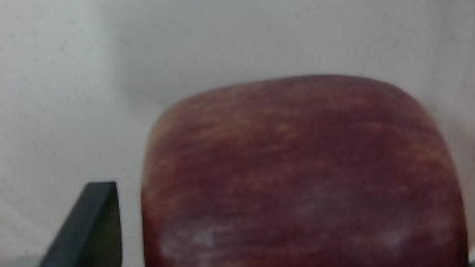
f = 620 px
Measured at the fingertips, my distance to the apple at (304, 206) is 0.048m.
